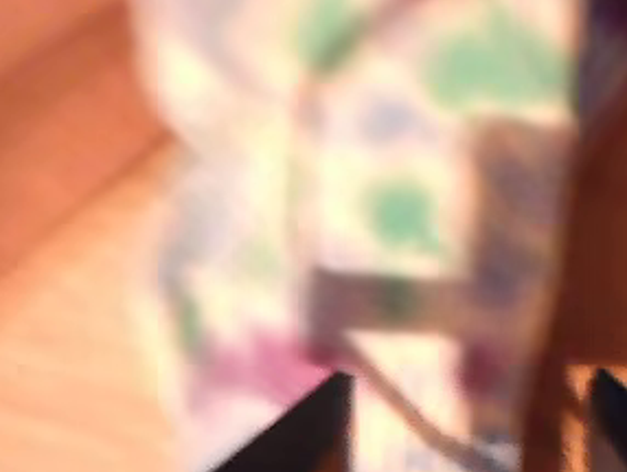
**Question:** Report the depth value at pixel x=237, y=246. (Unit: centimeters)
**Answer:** 21 cm.

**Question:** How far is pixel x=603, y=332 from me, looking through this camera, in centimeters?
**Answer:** 21 cm.

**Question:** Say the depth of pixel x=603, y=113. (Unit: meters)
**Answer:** 0.20 m.

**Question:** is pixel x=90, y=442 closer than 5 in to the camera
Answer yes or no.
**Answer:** No.

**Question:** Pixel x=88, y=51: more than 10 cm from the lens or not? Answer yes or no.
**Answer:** Yes.

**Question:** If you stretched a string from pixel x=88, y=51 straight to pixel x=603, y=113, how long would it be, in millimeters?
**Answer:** 112 mm.

